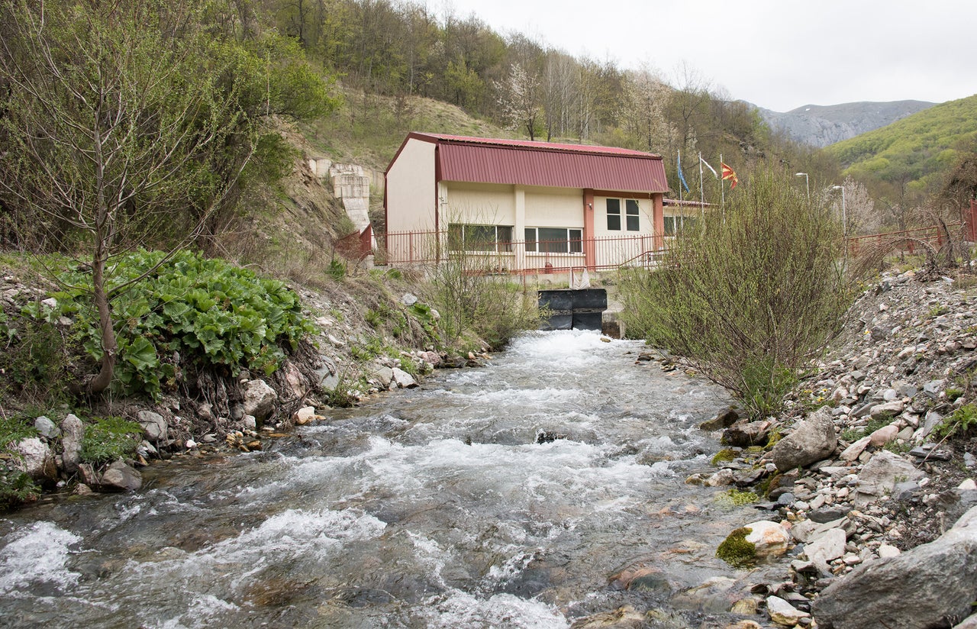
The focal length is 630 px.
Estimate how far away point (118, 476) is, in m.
5.605
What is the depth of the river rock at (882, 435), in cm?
488.7
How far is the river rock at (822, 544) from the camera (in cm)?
378.7
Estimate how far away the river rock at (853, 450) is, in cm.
496.9
